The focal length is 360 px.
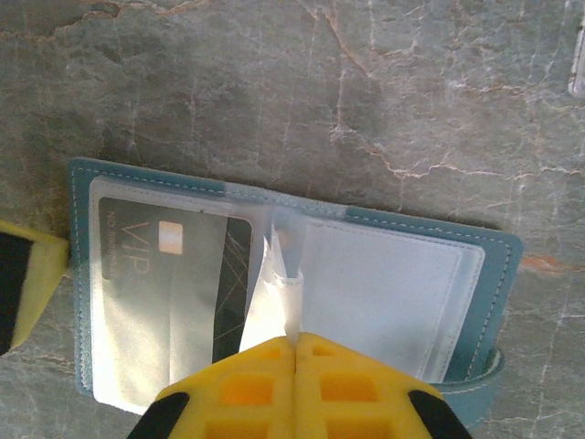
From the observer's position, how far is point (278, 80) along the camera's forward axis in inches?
4.66

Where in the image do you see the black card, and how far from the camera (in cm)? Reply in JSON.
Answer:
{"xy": [174, 275], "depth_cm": 12.5}

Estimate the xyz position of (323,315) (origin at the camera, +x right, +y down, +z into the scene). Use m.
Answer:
(0.010, 0.037, 0.132)

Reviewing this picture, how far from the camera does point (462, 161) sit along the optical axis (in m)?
0.117

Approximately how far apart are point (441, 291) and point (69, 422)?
0.575 feet

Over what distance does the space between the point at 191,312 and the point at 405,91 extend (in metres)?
0.105

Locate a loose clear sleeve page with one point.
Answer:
(273, 292)

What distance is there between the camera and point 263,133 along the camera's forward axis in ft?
0.403

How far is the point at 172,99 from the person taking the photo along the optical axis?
124mm

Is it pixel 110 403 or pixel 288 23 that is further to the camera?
pixel 110 403

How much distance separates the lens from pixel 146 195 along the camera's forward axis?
119mm

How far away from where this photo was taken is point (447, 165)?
4.66 inches

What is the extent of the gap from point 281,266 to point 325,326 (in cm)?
3.0

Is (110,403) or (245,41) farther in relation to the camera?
(110,403)

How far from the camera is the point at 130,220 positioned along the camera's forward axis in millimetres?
122

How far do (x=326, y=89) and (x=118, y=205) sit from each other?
0.080 m

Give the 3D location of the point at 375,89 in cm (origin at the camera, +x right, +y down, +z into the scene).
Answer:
(2.6, -4.1, 11.5)

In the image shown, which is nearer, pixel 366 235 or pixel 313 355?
pixel 313 355

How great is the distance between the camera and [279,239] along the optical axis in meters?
0.123
